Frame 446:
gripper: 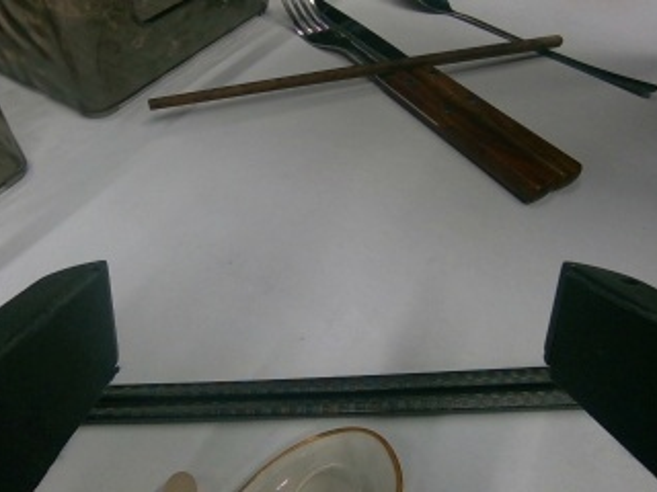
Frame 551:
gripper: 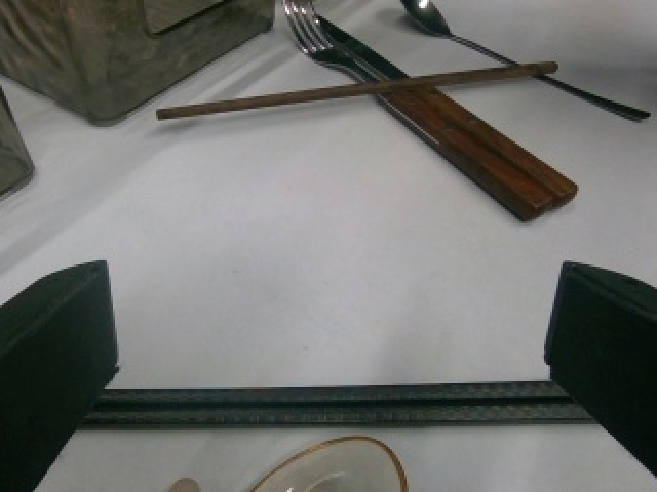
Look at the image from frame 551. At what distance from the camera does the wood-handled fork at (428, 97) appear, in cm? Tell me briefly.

About 24.4 cm.

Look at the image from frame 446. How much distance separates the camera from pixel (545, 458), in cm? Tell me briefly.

Roughly 13.3 cm from the viewpoint.

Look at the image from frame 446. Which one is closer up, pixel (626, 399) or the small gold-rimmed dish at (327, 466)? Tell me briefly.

Pixel (626, 399), I think.

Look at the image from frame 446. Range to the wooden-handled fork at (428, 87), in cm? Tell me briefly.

23.1 cm or so.

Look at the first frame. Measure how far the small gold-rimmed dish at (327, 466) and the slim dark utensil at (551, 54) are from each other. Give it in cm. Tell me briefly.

approx 28.2 cm

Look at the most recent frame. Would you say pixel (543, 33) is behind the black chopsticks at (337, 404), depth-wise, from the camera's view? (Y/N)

Y

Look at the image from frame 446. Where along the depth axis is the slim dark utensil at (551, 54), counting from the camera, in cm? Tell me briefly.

Approximately 28.9 cm.

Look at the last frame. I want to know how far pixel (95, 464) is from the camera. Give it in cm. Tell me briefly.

11.5 cm from the camera.

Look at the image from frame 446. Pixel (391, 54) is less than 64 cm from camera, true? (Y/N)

Y

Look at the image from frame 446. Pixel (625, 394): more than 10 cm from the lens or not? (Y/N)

N

